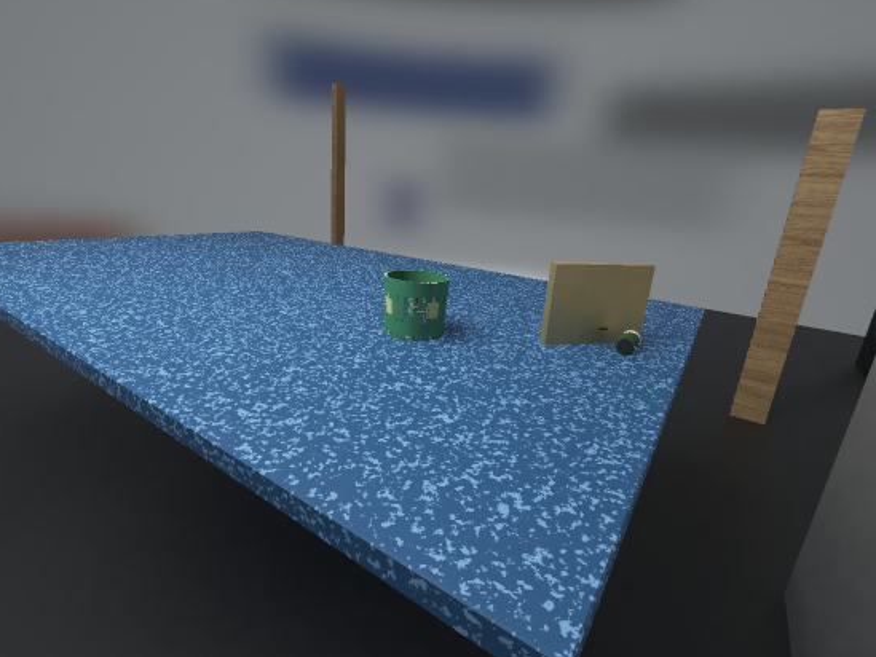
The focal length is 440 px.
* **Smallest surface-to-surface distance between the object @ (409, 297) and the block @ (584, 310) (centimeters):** 18
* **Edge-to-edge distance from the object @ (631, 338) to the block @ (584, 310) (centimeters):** 1
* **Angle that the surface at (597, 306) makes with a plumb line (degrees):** 0
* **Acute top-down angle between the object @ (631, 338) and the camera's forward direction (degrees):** 31
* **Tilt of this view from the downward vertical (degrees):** 72
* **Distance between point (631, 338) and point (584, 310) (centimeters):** 9
